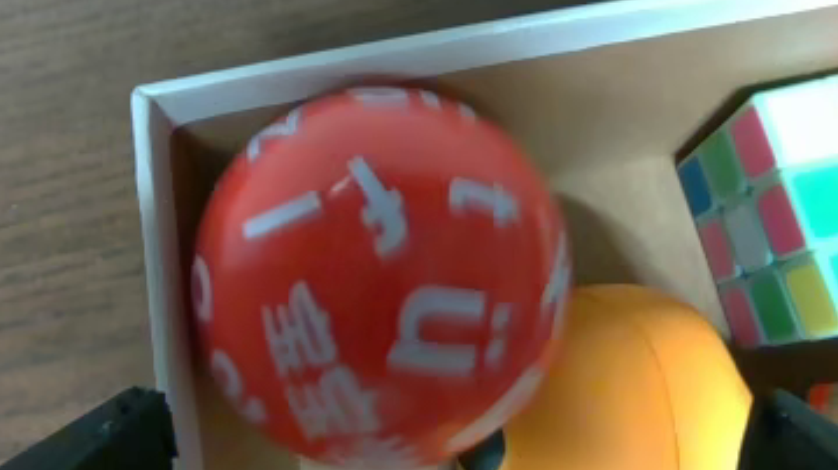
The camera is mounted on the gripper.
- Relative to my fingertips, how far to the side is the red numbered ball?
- 0.8 cm left
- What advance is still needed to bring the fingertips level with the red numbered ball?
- 1.6 cm
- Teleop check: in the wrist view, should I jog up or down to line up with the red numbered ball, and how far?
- 1.4 cm up
